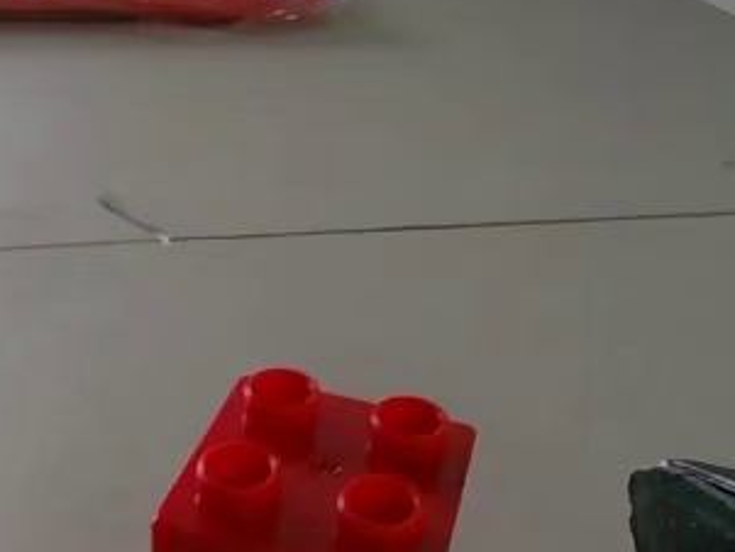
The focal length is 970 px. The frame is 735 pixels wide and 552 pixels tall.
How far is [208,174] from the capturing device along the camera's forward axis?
0.876 ft

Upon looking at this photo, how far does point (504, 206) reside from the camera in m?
0.265

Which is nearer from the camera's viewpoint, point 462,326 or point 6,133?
point 462,326

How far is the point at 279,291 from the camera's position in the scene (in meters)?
0.216

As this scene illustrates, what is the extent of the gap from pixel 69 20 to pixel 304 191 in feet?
0.570

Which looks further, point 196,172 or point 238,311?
point 196,172

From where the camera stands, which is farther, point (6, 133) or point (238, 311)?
point (6, 133)

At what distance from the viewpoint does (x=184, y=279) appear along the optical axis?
0.218 metres

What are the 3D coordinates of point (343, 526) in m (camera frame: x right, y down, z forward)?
(-0.003, 0.027, 0.102)

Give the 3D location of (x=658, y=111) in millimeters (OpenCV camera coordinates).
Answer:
(93, -53, 343)

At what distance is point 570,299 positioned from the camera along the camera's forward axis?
22.6 centimetres

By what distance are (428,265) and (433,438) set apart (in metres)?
0.124

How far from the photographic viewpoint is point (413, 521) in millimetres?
101

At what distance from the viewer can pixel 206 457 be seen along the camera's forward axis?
105 millimetres

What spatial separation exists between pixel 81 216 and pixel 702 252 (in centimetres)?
15.3

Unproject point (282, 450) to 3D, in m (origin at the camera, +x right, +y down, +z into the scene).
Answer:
(-0.010, 0.021, 0.113)

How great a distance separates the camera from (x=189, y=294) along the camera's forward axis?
0.213 metres

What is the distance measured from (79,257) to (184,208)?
0.035 m

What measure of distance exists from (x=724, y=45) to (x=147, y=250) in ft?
0.941

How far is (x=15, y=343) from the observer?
190 mm

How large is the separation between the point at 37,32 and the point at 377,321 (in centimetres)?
23.1
